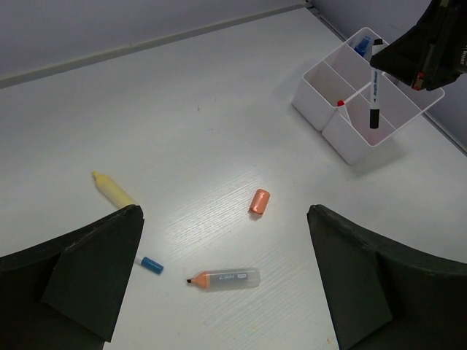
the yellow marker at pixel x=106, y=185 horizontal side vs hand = left
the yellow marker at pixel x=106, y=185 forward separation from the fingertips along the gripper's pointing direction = 18.1 centimeters
